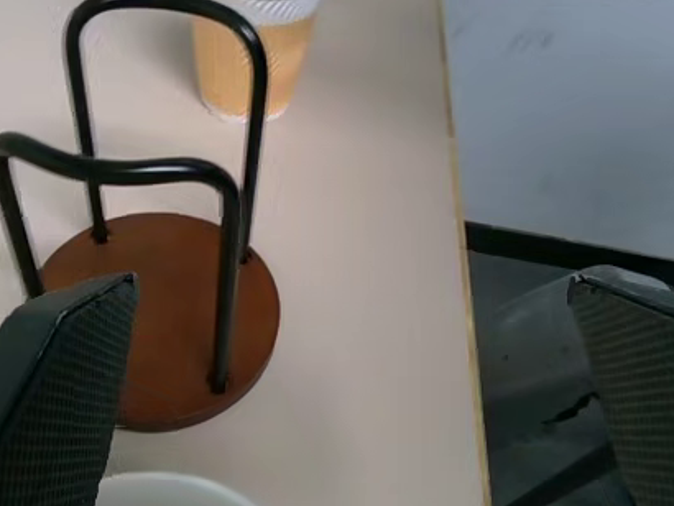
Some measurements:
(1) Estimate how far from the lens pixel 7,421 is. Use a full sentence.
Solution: From the viewpoint of this photo, pixel 7,421 is 0.060 m away.
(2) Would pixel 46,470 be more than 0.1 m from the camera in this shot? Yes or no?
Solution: No.
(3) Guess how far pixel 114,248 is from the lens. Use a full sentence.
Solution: The distance between the lens and pixel 114,248 is 0.276 m.
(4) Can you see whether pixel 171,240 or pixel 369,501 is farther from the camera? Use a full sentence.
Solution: Of pixel 171,240 and pixel 369,501, the more remote from the camera is pixel 171,240.
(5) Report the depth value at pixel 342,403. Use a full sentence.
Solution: Measured from the camera, pixel 342,403 is 0.261 m away.
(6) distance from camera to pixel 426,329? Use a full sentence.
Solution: Pixel 426,329 lies at roughly 0.291 m from the camera.
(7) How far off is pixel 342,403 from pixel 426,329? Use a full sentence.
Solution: The distance separating pixel 426,329 and pixel 342,403 is roughly 0.055 m.
